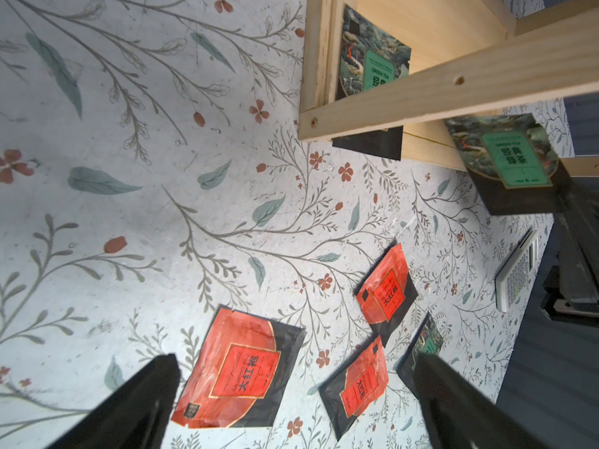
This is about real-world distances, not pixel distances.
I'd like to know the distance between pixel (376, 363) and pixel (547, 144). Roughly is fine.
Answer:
10 inches
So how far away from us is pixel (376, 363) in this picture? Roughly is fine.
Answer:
11 inches
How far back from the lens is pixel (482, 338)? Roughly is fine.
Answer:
19 inches
